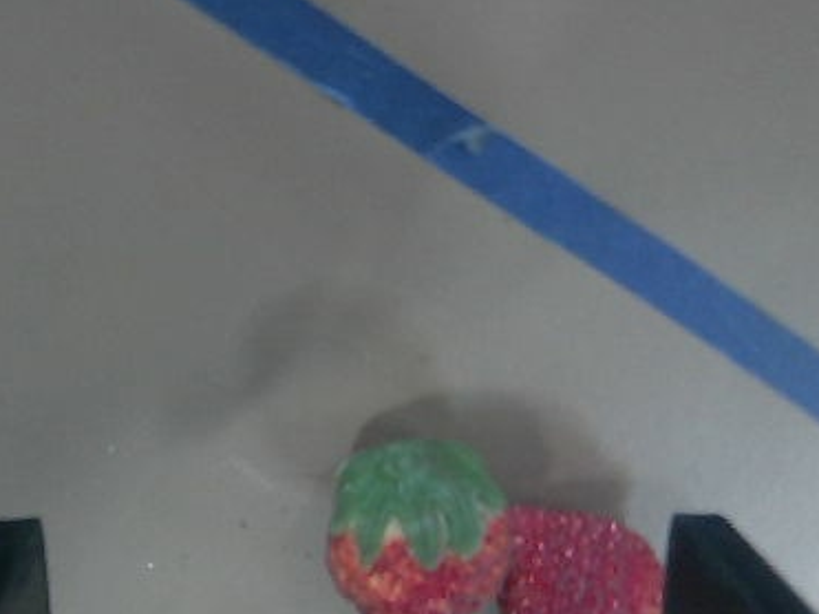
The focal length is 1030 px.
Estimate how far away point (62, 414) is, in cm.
18.3
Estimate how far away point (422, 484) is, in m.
0.167
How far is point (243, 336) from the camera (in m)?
0.175
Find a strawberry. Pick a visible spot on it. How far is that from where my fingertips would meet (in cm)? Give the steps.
Where the fingertips would meet: at (351, 546), depth ≈ 15.9 cm
Strawberry: at (420, 531), depth ≈ 16.5 cm
Ahead = object depth − fingertip depth = 16.5 − 15.9 = 0.6 cm
Right of the fingertips ≈ 1.1 cm
Down from the fingertips ≈ -0.1 cm
Total distance = √(ahead² + right² + down²) = √(0.6² + 1.1² + (-0.1)²) = 1.3 cm
